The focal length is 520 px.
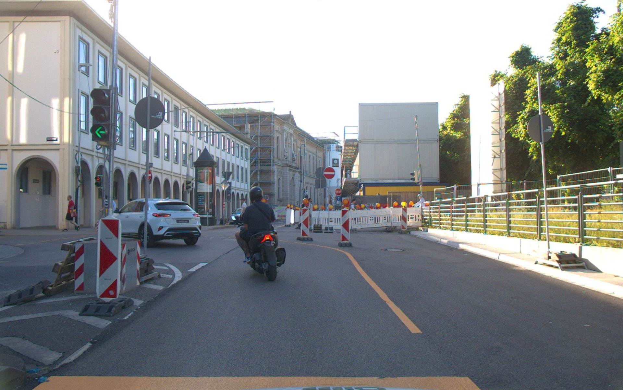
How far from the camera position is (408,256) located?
14121mm

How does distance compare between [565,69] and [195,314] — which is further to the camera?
[565,69]

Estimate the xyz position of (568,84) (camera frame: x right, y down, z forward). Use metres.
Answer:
(12.10, -4.91, 25.19)

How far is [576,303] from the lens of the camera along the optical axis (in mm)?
7695

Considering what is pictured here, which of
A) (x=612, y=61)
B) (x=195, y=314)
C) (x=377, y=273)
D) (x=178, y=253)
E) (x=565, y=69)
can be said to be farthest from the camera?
(x=565, y=69)

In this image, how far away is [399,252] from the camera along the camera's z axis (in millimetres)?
15247

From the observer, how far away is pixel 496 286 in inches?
367

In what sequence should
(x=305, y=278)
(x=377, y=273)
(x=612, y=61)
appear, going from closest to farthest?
(x=305, y=278) → (x=377, y=273) → (x=612, y=61)

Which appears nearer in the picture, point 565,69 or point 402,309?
point 402,309

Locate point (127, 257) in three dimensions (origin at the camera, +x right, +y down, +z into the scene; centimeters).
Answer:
(-271, 90, 751)

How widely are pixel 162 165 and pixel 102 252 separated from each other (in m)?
38.5

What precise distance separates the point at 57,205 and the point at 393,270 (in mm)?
28891

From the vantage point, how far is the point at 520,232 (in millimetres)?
15308

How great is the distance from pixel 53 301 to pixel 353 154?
1500 inches

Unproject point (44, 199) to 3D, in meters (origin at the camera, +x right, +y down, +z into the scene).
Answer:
(-16.61, 0.42, 32.02)

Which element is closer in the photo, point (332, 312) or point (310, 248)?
point (332, 312)

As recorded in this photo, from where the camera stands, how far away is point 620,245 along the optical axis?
34.2 ft

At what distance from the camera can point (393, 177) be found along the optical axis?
3974 centimetres

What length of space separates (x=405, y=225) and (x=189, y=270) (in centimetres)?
1722

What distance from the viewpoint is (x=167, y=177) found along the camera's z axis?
45.6 metres

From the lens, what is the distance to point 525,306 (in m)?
7.47

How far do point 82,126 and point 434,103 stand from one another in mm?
24607

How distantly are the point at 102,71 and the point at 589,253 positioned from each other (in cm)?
3098
